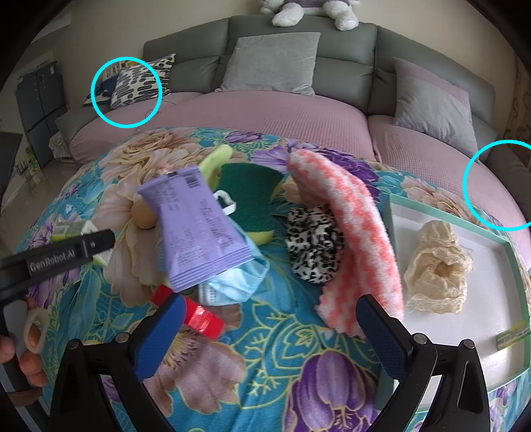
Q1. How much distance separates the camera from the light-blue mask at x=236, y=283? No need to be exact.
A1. 0.15 m

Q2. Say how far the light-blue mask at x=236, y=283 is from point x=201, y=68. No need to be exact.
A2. 1.20 m

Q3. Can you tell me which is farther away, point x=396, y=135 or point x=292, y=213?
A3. point x=396, y=135

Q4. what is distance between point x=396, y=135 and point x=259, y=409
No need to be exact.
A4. 0.67 m

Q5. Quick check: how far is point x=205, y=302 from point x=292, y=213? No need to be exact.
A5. 0.12 m

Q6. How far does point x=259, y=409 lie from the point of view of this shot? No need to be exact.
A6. 0.11 m

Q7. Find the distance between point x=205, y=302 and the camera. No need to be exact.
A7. 0.15 m

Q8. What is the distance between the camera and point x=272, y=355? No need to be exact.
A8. 0.14 m

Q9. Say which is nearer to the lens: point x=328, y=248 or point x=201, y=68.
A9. point x=328, y=248

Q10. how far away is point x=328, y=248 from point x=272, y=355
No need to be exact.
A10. 0.10 m

